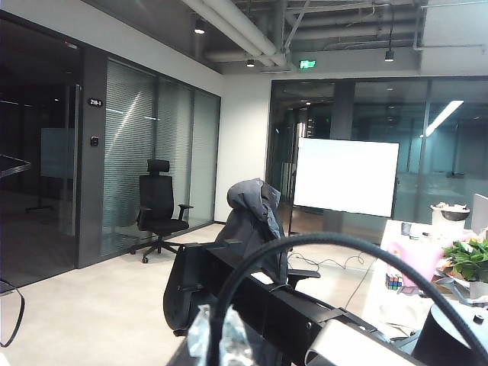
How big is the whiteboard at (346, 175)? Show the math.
True size ≈ 80.6 cm
Endpoints: (297, 171), (395, 180)
Size in the image = √((395 - 297)² + (180 - 171)²) = 98 px
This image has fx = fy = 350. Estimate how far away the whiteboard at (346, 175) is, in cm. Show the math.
Depth = focal length × true size / size in the image = 350 × 80.6 / 98 = 287.9 cm
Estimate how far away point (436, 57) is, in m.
3.753
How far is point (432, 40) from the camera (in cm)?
345.7
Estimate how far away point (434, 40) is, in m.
3.453
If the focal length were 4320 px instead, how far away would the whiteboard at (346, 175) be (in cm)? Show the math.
Depth = focal length × true size / size in the image = 4320 × 80.6 / 98 = 3553.0 cm
